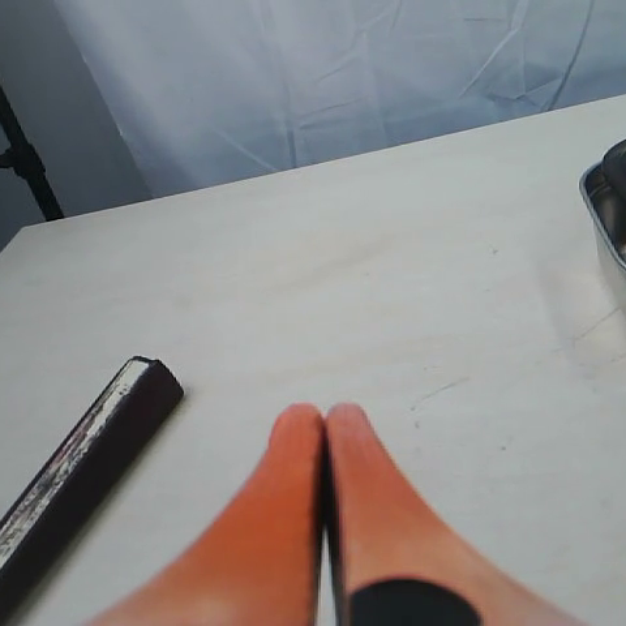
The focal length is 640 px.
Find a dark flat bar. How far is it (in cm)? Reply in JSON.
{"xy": [59, 496], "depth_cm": 34.7}
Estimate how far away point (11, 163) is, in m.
0.751
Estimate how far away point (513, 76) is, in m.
0.701
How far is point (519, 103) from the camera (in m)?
0.719
